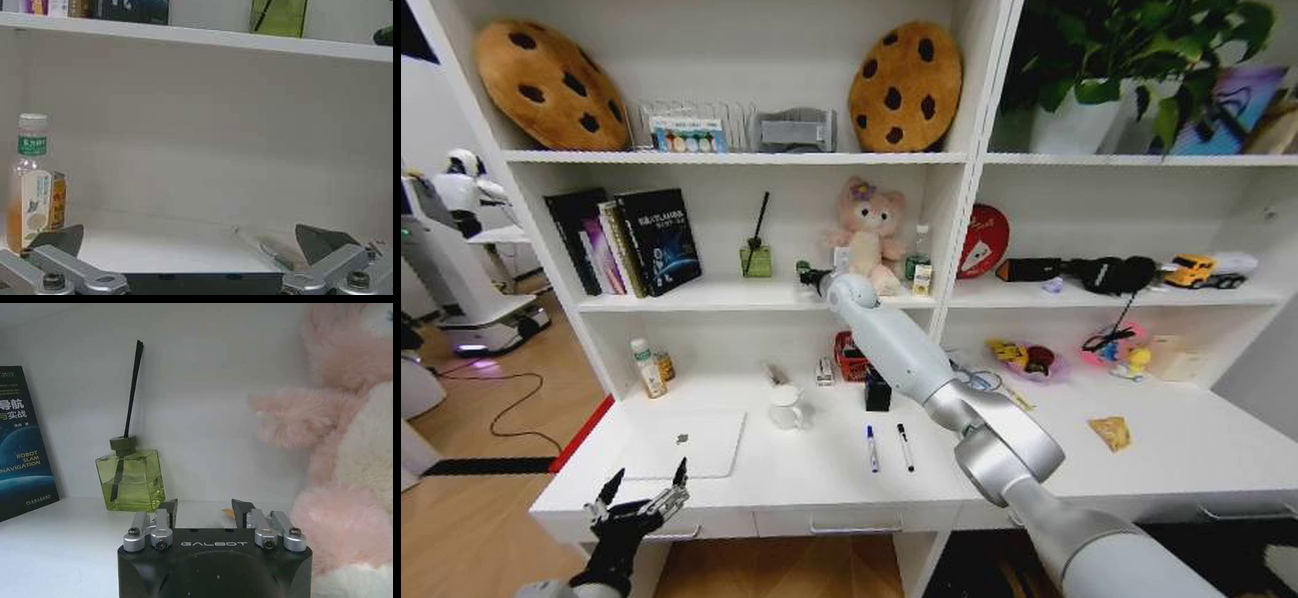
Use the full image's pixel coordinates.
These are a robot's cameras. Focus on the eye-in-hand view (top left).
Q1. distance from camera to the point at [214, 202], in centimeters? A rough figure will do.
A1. Estimated at 84 cm.

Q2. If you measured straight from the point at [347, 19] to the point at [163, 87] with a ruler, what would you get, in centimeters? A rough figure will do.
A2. It comes to 33 cm.

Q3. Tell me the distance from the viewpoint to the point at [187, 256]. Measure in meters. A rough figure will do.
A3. Roughly 0.70 m from the viewpoint.

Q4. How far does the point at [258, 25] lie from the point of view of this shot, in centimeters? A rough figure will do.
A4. Somewhere near 73 cm.

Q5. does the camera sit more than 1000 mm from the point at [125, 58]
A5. Nope

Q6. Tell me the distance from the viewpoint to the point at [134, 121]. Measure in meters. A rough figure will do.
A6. Looks like 0.82 m.

